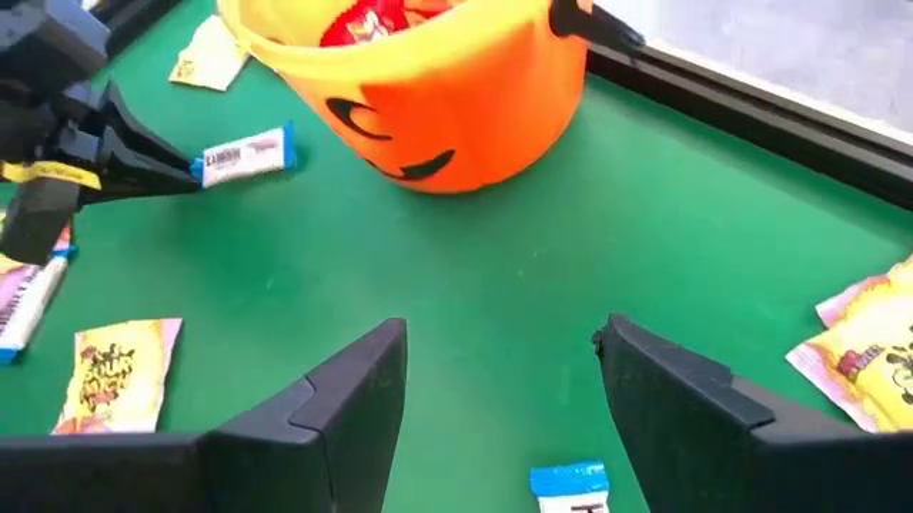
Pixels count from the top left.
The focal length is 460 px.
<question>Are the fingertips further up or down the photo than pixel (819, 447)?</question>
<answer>up</answer>
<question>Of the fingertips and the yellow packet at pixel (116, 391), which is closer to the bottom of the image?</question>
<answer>the yellow packet at pixel (116, 391)</answer>
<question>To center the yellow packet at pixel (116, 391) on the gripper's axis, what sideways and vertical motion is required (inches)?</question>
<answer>left 8.9 inches, down 4.8 inches</answer>
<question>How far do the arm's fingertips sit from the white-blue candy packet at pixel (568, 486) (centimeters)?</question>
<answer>13.0 centimeters</answer>
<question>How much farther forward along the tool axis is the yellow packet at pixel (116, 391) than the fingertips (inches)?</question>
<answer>5.4 inches</answer>
